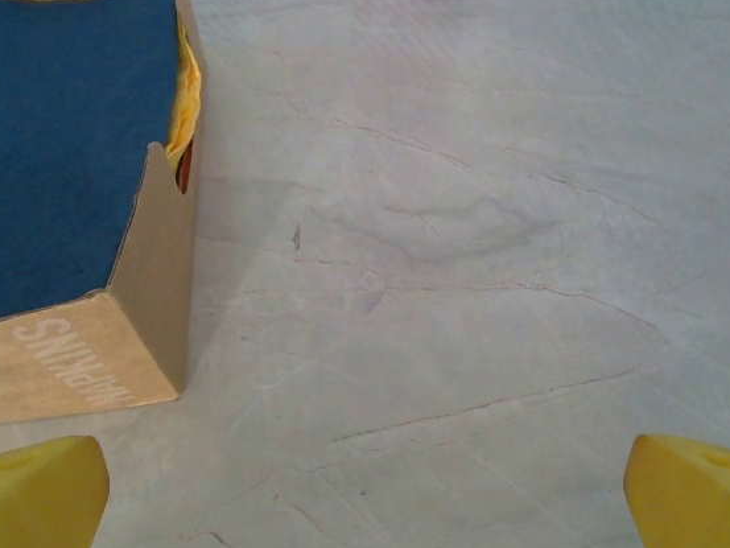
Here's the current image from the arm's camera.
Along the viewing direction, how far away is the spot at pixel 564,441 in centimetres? 15.5
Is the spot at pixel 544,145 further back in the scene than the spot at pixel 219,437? Yes.
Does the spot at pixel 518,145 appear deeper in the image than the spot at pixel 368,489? Yes.
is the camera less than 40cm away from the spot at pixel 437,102 Yes.
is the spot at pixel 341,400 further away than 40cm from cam No.
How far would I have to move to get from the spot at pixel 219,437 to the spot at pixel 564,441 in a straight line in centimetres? 10.3
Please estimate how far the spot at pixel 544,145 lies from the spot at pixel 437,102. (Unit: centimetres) 5.9
